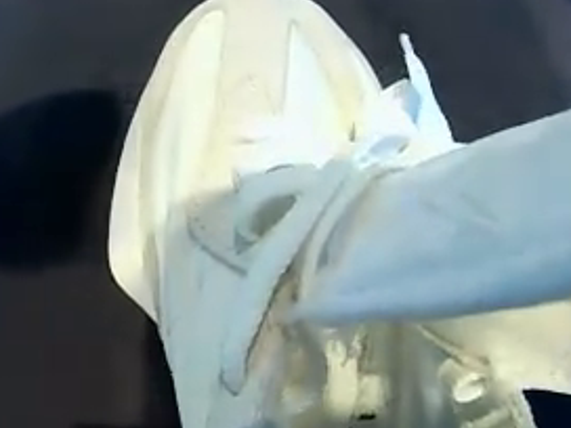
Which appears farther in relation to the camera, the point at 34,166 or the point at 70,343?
the point at 34,166

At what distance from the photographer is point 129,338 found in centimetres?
18.1

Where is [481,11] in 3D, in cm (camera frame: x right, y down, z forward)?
(12.7, -13.0, 24.1)

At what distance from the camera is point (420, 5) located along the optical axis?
239 millimetres

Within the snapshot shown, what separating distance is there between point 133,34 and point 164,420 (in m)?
0.203

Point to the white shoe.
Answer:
(265, 189)

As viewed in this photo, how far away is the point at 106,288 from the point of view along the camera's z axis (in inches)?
7.35

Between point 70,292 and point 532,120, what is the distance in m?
0.258

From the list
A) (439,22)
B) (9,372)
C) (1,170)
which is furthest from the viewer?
(439,22)

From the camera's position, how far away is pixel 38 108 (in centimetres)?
21.4

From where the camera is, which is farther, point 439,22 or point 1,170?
point 439,22

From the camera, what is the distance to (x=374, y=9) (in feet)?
0.773

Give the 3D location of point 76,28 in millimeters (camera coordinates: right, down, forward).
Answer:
(-118, -117, 230)

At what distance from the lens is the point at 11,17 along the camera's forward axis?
235 mm

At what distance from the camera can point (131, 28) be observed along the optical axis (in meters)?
0.229

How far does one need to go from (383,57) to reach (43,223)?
19.5 centimetres

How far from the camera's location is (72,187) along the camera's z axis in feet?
0.657

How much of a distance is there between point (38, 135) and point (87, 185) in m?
0.046
